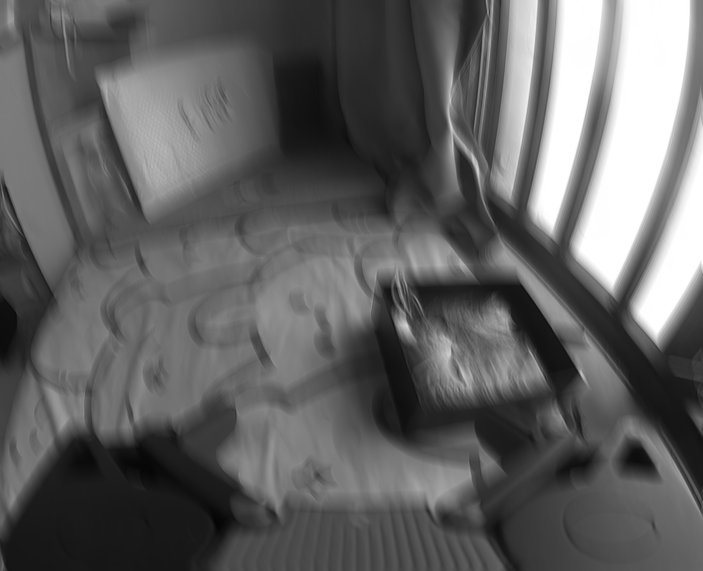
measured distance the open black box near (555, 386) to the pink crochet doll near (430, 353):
5.5 inches
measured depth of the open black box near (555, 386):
12.6 inches
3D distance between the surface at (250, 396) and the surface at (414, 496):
7.9 inches
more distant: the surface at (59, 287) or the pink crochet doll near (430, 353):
the surface at (59, 287)
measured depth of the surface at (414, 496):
11.4 inches
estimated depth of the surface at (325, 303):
19.2 inches
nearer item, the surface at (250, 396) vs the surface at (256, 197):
the surface at (250, 396)
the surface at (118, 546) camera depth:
1.5 inches
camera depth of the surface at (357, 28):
25.7 inches
